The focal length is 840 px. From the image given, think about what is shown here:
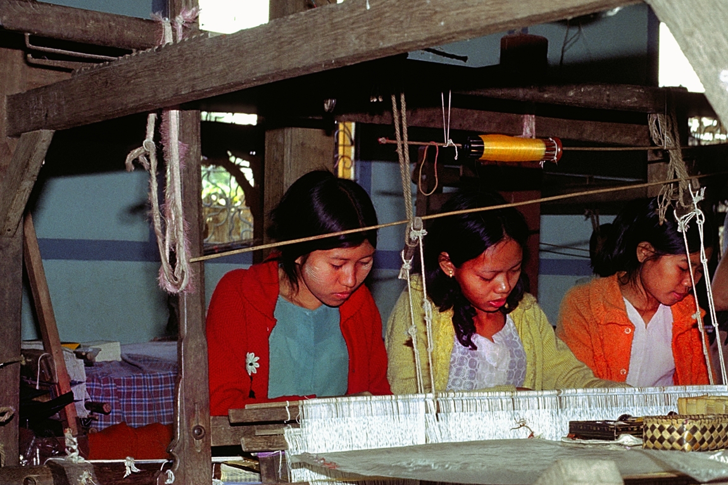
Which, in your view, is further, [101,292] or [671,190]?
[101,292]

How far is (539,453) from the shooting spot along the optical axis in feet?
5.64

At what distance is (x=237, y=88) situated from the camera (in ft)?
5.99

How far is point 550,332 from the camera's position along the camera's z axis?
3.20 metres

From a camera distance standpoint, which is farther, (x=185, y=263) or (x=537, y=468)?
(x=185, y=263)

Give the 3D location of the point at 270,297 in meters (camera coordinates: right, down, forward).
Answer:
(-0.33, 0.19, 2.91)

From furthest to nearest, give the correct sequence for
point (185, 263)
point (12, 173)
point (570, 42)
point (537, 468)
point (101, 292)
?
point (570, 42) > point (101, 292) > point (12, 173) > point (185, 263) > point (537, 468)

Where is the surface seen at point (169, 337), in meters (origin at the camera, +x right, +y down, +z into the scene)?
(-1.45, 0.71, 6.23)

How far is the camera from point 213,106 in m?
2.96

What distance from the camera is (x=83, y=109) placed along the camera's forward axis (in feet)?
7.57

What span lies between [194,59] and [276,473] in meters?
1.00

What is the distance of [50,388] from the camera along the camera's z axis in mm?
3582

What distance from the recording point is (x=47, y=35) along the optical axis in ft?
7.94

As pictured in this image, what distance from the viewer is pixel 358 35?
1.58 metres

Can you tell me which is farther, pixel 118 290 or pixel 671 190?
pixel 118 290

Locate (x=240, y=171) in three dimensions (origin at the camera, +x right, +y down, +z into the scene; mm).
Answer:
(-986, -567, 6657)

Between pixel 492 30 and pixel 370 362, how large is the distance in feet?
6.21

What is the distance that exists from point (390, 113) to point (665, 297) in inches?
52.0

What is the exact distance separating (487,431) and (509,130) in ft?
4.70

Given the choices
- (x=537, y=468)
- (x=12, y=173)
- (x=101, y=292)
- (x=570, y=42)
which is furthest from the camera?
(x=570, y=42)

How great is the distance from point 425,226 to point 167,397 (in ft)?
5.31

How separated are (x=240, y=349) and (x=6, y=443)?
86 cm

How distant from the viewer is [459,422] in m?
2.03
